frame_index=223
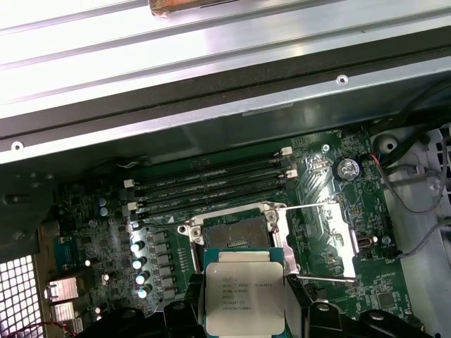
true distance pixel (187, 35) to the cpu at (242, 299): 26.3 cm.
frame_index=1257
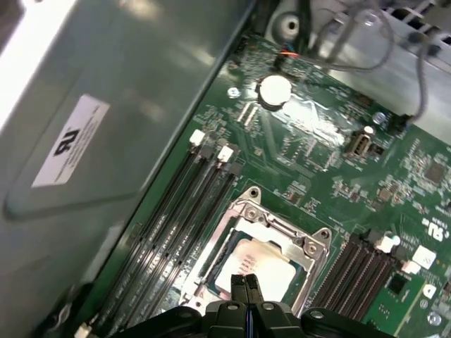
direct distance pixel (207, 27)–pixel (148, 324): 12.9 cm.
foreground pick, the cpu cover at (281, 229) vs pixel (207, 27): Pixel (207, 27).
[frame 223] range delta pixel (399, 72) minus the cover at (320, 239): -14.3 cm.
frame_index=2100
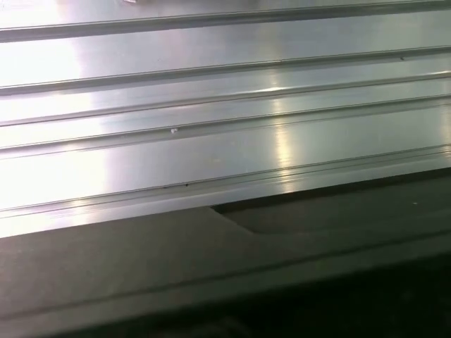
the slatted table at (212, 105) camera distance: 20.2 cm.
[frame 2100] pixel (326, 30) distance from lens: 21.3 cm.
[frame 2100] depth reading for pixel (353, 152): 21.6 cm.
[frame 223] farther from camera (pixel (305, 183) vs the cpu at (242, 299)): Pixel (305, 183).
